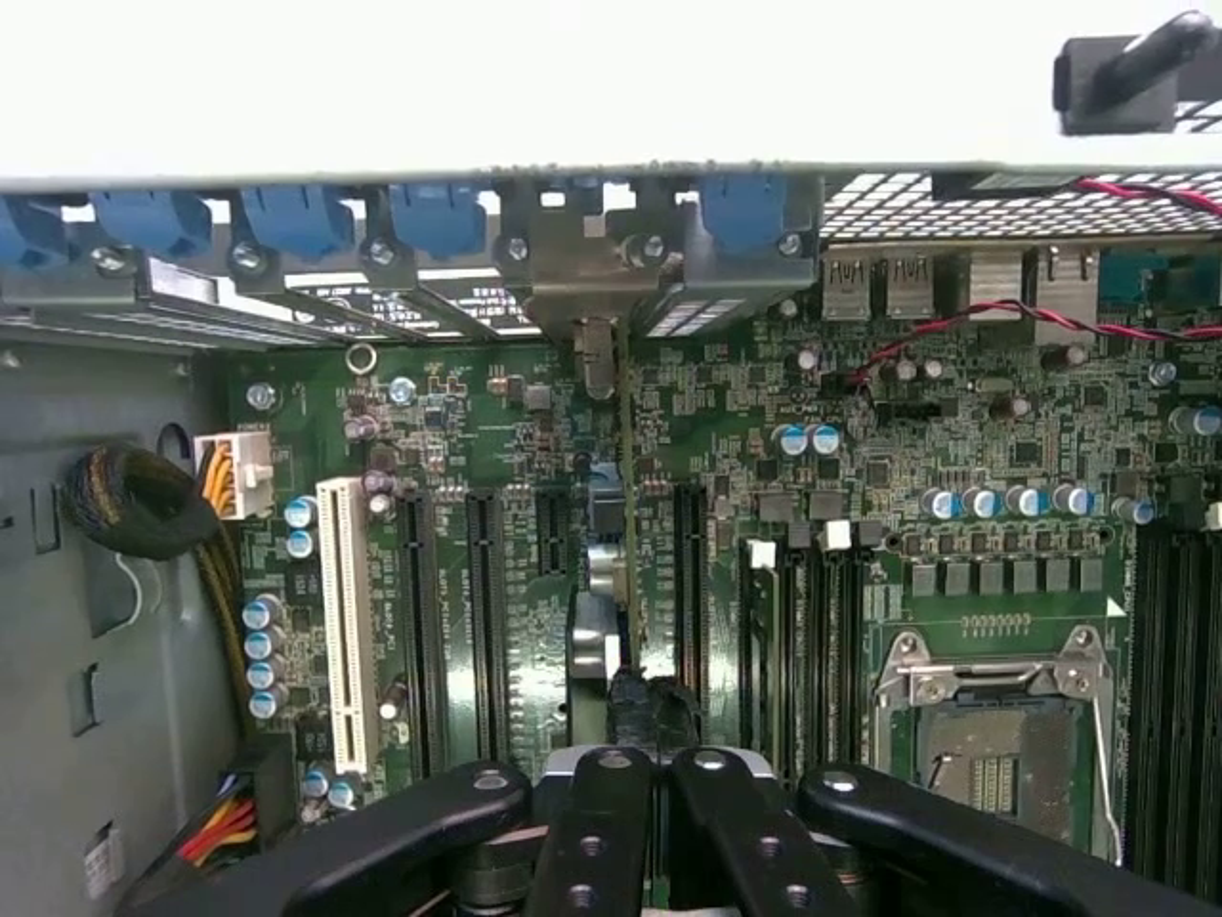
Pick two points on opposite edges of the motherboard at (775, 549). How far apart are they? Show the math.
True size ≈ 27.7 cm
Edges: (241, 523), (1144, 568)
Size in pixels = √((1144 − 241)² + (568 − 523)²) = 904 px
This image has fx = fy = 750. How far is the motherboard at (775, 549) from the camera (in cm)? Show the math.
Depth = focal length × true size ÷ size in pixels = 750 × 27.7 ÷ 904 = 23.0 cm
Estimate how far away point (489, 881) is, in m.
0.09
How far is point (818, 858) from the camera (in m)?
0.08
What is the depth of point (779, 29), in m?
0.07
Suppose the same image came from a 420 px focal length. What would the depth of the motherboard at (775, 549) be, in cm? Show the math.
Depth = focal length × true size ÷ size in pixels = 420 × 27.7 ÷ 904 = 12.9 cm
